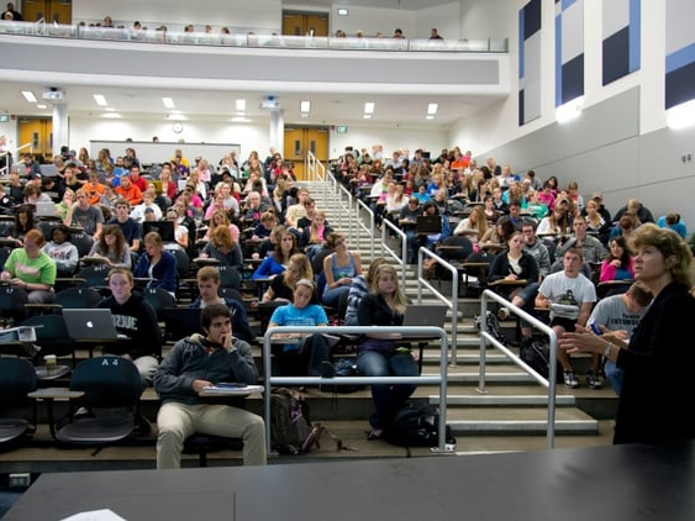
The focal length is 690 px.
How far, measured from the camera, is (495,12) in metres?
22.8

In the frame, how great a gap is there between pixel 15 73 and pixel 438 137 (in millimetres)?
15672

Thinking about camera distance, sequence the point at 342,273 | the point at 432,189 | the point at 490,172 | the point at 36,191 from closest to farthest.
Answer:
1. the point at 342,273
2. the point at 36,191
3. the point at 432,189
4. the point at 490,172

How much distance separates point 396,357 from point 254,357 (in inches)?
65.8

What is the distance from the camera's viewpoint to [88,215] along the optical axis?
11.2 meters

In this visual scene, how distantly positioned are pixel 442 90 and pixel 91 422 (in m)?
18.0

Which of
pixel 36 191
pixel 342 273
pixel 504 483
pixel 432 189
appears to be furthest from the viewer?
pixel 432 189

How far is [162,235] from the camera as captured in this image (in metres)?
10.1

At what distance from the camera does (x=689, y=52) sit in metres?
12.2

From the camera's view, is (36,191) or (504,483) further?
(36,191)

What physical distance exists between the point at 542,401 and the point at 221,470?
5201mm

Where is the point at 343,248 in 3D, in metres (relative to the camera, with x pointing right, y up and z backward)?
(-0.04, 0.14, -8.38)

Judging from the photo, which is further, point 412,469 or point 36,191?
point 36,191

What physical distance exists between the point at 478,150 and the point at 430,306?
63.5 ft

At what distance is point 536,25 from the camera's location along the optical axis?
19.2 m

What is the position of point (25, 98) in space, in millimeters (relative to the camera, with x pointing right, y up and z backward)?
(-10772, 5430, -23367)

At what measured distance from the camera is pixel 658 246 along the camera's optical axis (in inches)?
104

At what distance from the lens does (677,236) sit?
268 centimetres

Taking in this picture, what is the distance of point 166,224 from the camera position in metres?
10.1

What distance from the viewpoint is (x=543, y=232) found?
11.5 meters

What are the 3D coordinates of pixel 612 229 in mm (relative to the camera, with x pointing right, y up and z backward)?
(4290, 508, -11067)

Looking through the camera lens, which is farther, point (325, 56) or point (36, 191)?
point (325, 56)

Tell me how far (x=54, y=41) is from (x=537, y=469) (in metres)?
21.7
